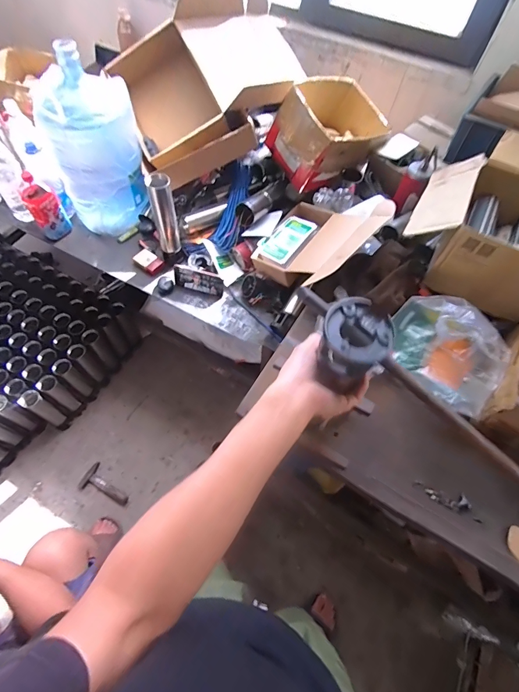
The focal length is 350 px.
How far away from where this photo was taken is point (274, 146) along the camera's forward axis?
3.823ft

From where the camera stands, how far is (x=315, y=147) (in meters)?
1.06

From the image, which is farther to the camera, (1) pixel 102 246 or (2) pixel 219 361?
(2) pixel 219 361

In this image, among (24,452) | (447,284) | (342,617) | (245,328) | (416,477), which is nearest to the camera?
(416,477)

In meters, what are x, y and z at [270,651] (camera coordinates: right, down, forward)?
(0.013, 0.357, 0.414)

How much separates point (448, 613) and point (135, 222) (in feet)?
5.92

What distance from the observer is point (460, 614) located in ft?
4.17

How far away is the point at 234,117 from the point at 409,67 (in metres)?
0.71

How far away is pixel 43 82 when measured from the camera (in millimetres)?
1009

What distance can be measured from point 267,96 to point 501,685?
5.959ft

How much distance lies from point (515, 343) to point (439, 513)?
0.43m

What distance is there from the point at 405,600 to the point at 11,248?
7.333 ft

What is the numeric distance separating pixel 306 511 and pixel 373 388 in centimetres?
74.7

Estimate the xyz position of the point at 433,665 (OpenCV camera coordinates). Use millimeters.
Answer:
(598, 1097, 1216)

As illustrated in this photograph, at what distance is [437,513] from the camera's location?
78.6cm

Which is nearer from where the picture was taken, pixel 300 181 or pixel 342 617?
pixel 300 181

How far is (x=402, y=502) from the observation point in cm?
79.6

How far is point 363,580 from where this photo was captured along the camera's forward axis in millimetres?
1352

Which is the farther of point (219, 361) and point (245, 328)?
point (219, 361)

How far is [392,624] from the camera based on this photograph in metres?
1.29

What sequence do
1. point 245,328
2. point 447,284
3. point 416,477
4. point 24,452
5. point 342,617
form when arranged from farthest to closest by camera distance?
point 24,452 → point 342,617 → point 245,328 → point 447,284 → point 416,477

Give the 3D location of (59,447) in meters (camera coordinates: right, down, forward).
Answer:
(-0.843, 0.427, 1.490)

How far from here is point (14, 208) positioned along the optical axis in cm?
125.7
